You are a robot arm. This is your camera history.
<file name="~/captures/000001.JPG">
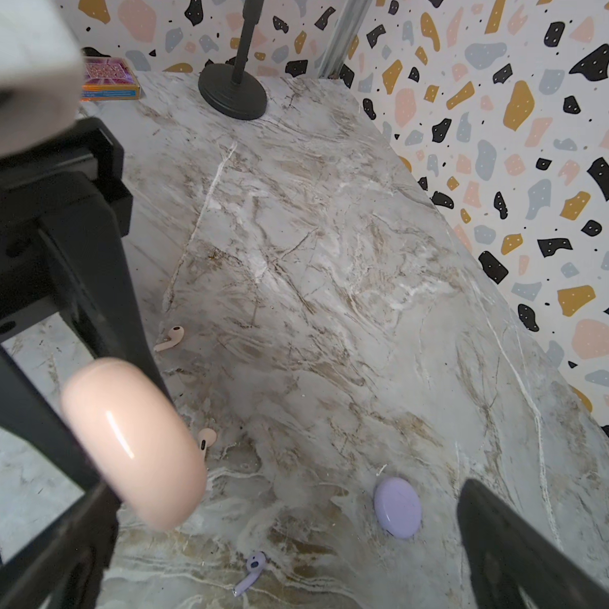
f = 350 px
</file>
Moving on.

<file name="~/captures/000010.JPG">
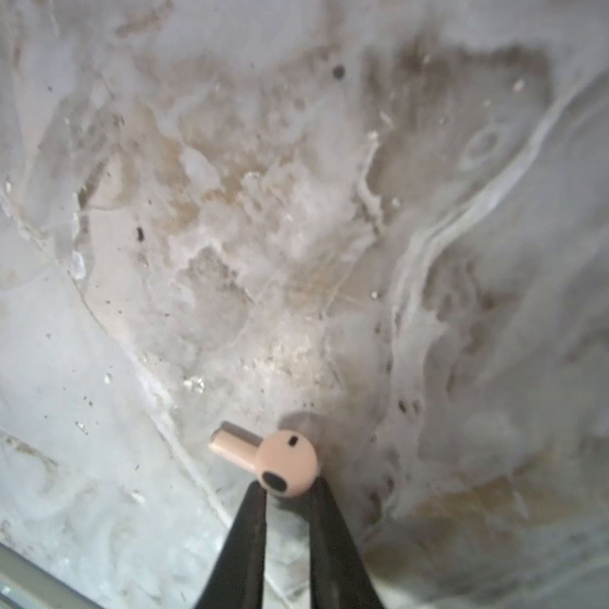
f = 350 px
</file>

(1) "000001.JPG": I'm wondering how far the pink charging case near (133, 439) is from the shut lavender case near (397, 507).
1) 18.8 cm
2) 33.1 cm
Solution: 2) 33.1 cm
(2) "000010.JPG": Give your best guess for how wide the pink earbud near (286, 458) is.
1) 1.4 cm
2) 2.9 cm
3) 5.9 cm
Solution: 1) 1.4 cm
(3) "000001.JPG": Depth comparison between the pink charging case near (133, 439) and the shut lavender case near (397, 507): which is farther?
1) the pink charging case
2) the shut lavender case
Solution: 2) the shut lavender case
